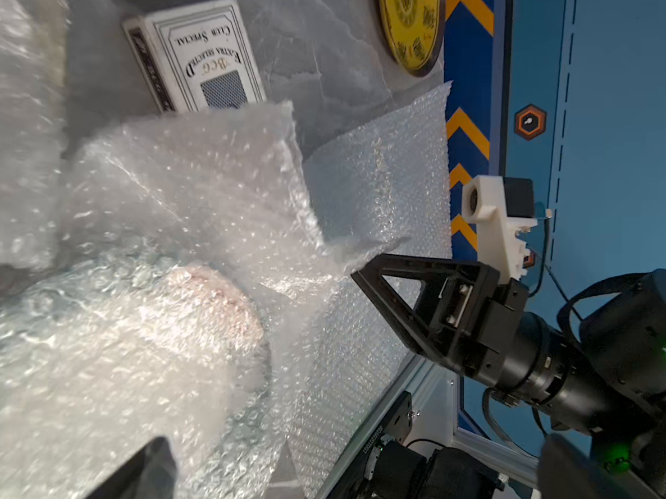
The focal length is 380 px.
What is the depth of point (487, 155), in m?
0.588
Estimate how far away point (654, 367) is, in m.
0.223
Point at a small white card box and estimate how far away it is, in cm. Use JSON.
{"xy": [199, 58], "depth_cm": 20.9}
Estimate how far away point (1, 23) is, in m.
0.130
